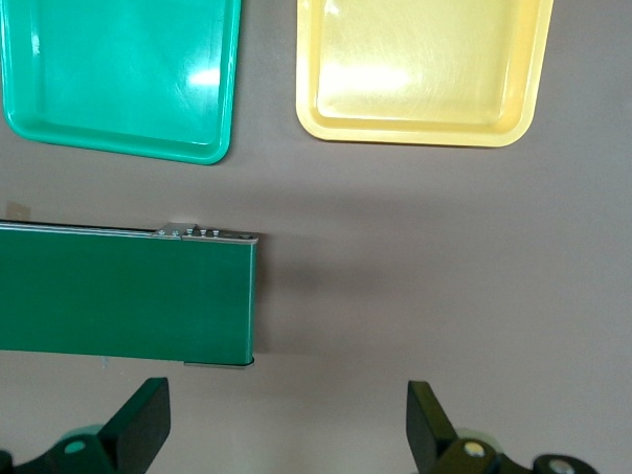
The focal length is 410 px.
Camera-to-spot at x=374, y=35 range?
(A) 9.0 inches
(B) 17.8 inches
(B)
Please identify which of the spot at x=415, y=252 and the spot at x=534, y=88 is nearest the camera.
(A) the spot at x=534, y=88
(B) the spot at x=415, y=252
(A)
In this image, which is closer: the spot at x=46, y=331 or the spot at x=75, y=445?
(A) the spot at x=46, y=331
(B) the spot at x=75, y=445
(B)
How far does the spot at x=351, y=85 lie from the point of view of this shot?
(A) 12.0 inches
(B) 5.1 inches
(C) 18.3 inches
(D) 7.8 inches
(C)
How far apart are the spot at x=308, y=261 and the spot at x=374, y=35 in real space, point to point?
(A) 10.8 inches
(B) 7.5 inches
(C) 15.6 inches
(A)
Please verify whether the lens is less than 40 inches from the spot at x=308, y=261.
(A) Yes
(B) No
(A)
